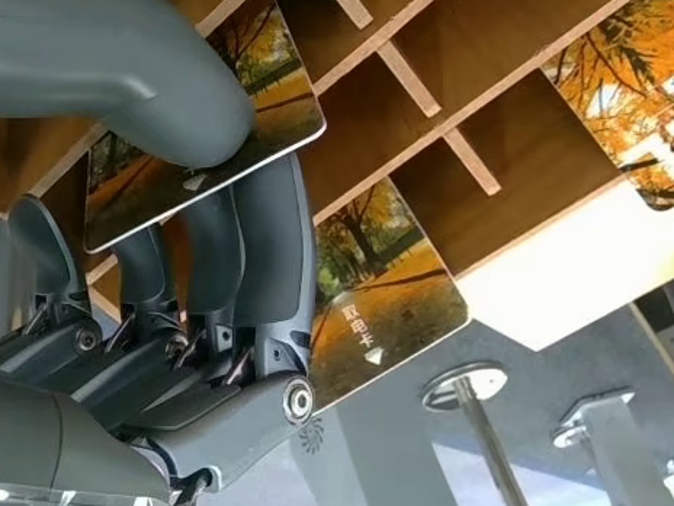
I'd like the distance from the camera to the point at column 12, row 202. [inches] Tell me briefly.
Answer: Roughly 6.0 in from the viewpoint.
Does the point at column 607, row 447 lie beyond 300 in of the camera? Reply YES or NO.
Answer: NO
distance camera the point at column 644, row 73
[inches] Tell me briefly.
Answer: 6.0 in, roughly.
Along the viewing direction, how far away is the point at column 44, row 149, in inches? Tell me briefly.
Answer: Somewhere near 5.9 in.
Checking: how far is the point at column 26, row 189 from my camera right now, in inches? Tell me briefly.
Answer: Roughly 5.9 in from the viewpoint.
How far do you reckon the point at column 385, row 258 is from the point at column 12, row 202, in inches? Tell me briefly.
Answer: It comes to 3.9 in.
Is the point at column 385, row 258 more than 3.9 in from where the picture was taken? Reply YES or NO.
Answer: YES
